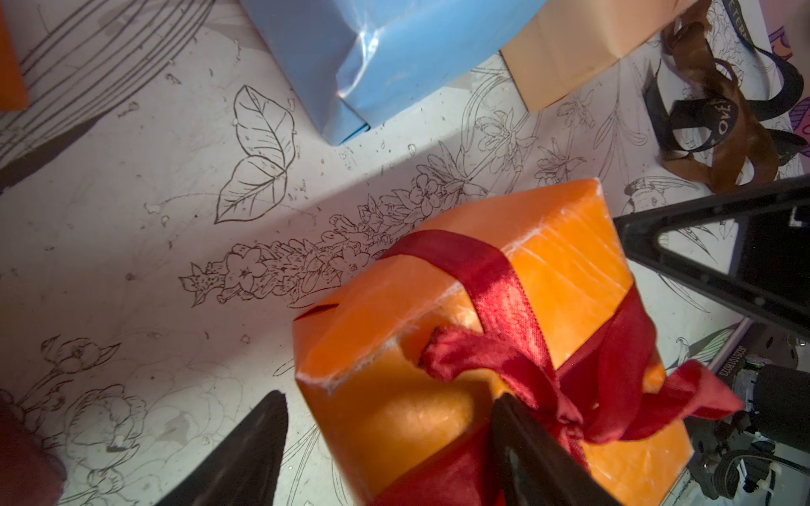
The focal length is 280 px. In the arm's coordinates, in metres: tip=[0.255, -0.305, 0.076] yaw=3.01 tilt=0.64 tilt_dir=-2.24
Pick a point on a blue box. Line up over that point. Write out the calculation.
Blue box: pixel (364, 57)
Going straight down, the gripper lands at: (391, 409)
Offset right in the image ≈ -0.013 m
Offset up in the image ≈ 0.104 m
Image right, in the arm's axes = (cos(yaw), sin(yaw)) = (cos(3.01), sin(3.01)) = (-0.991, 0.131)
Image up, in the arm's axes = (-sin(yaw), cos(yaw)) = (-0.131, -0.991)
Move = offset right · image right + offset up · image up = -0.013 · (-0.991, 0.131) + 0.104 · (-0.131, -0.991) = (-0.001, -0.105) m
Goal = tip + move = (0.255, -0.305) + (-0.001, -0.105) = (0.254, -0.410) m
Distance to move = √((-0.001)² + (-0.105)²) = 0.105 m
Already lined up (within 0.02 m)? 0.105 ≥ 0.02, so no
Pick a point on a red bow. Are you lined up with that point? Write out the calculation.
Red bow: pixel (569, 399)
Going straight down, the gripper lands at: (391, 409)
Offset right in the image ≈ 0.058 m
Offset up in the image ≈ 0.002 m
Image right, in the arm's axes = (cos(yaw), sin(yaw)) = (cos(3.01), sin(3.01)) = (-0.991, 0.131)
Image up, in the arm's axes = (-sin(yaw), cos(yaw)) = (-0.131, -0.991)
Move = offset right · image right + offset up · image up = 0.058 · (-0.991, 0.131) + 0.002 · (-0.131, -0.991) = (-0.058, 0.006) m
Goal = tip + move = (0.255, -0.305) + (-0.058, 0.006) = (0.197, -0.299) m
Distance to move = √((-0.058)² + 0.006²) = 0.058 m
Lined up (within 0.02 m)? 0.058 ≥ 0.02, so no
